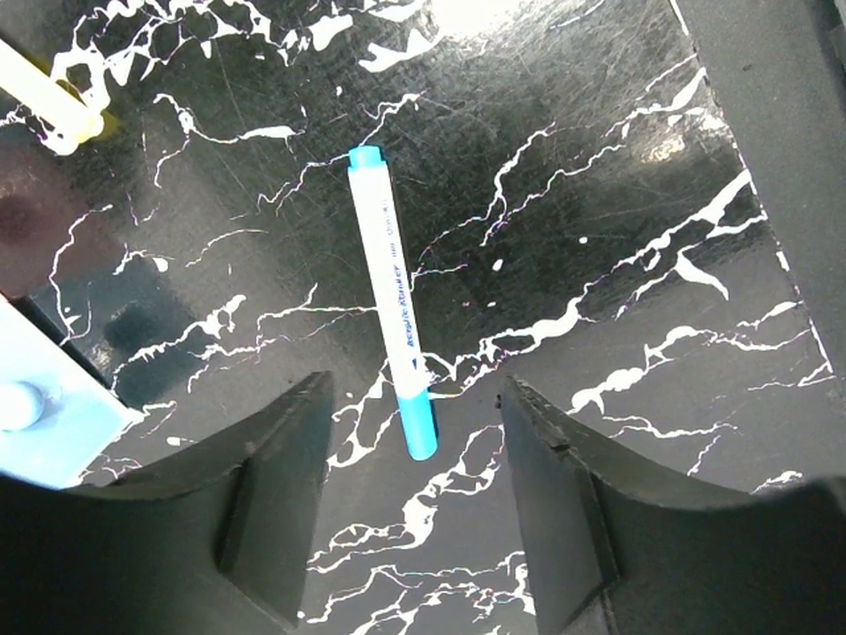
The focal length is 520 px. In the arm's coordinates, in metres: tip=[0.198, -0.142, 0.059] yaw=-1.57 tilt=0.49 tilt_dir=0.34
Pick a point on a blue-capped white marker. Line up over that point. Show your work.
Blue-capped white marker: at (368, 171)
Going straight down, the gripper lands at: (443, 320)
Error right in the image ≈ -0.025 m
Error up in the image ≈ 0.055 m
Image right, in the arm's axes = (cos(yaw), sin(yaw)) = (cos(-1.57), sin(-1.57)) = (0.001, -1.000)
Image up, in the arm's axes = (-sin(yaw), cos(yaw)) = (1.000, 0.001)
Move = error right × image right + error up × image up = -0.025 × (0.001, -1.000) + 0.055 × (1.000, 0.001) = (0.055, 0.025) m
Target = tip + move = (0.198, -0.142) + (0.055, 0.025) = (0.253, -0.117) m
Length of the move = √(0.055² + 0.025²) = 0.060 m
Lined up to begin with (within 0.02 m)? 0.060 ≥ 0.02, so no
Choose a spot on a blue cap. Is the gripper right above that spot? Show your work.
Blue cap: at (415, 410)
Going straight down, the gripper lands at: (443, 320)
Error right in the image ≈ -0.009 m
Error up in the image ≈ -0.036 m
Image right, in the arm's axes = (cos(yaw), sin(yaw)) = (cos(-1.57), sin(-1.57)) = (0.001, -1.000)
Image up, in the arm's axes = (-sin(yaw), cos(yaw)) = (1.000, 0.001)
Move = error right × image right + error up × image up = -0.009 × (0.001, -1.000) + (-0.036) × (1.000, 0.001) = (-0.036, 0.009) m
Target = tip + move = (0.198, -0.142) + (-0.036, 0.009) = (0.162, -0.133) m
Length of the move = √((-0.036)² + 0.009²) = 0.037 m
Lined up (within 0.02 m)? 0.037 ≥ 0.02, so no
